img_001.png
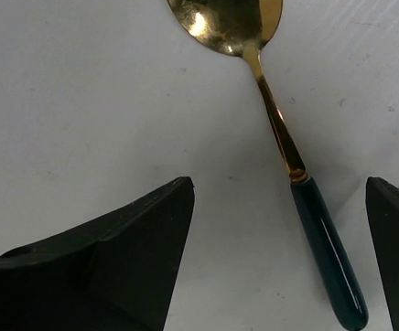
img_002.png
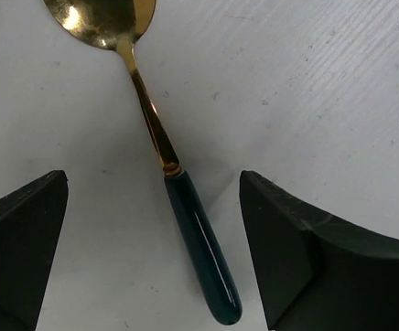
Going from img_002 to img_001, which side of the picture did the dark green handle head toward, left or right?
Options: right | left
right
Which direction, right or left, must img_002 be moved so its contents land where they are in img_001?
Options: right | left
right
